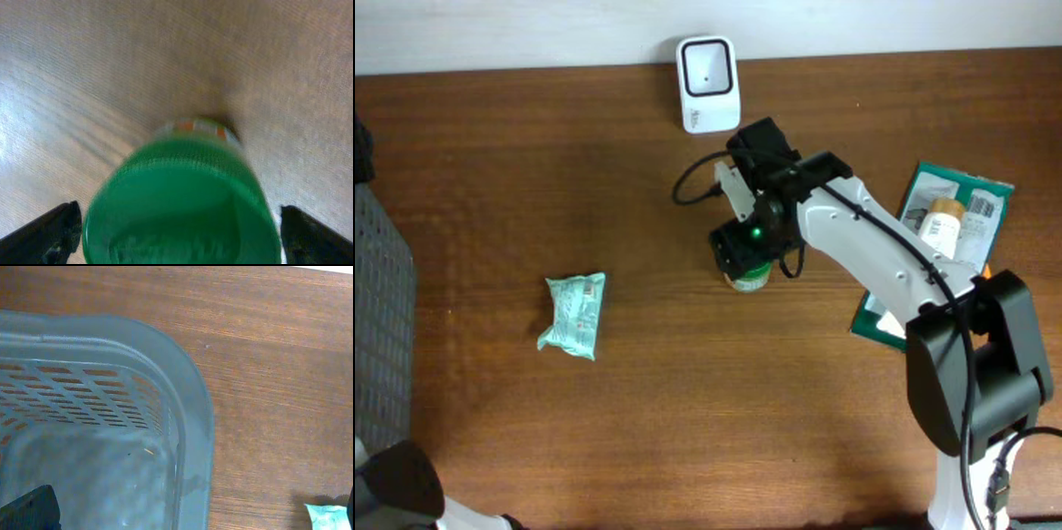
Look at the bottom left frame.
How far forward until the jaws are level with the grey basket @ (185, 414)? 0.075 m
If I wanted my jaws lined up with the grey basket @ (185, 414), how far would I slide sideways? 0.011 m to the left
